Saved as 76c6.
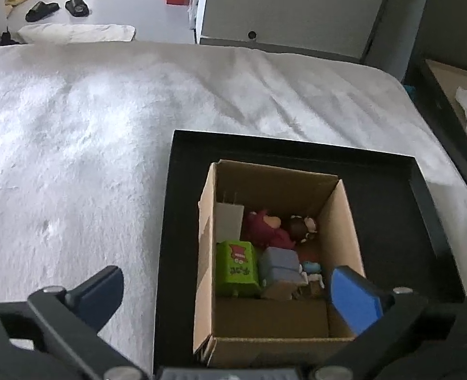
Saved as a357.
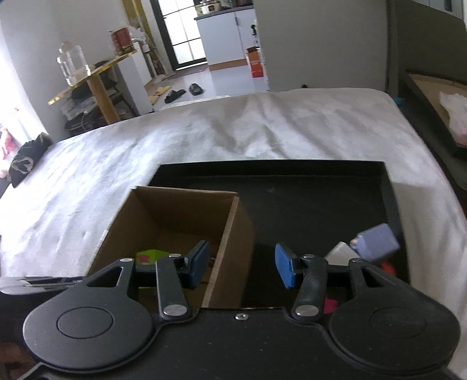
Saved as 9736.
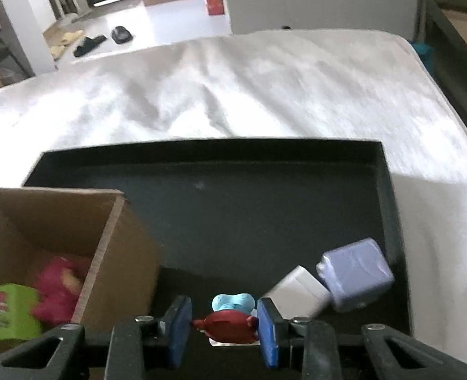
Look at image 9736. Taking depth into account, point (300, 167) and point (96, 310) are 23.0 centimeters apart.
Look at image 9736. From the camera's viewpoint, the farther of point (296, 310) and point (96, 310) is point (296, 310).
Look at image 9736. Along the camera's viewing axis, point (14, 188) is 23.2 centimeters out.
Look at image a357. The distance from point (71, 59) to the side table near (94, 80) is 21.7 centimeters.
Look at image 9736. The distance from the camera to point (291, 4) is 130.1 centimeters.
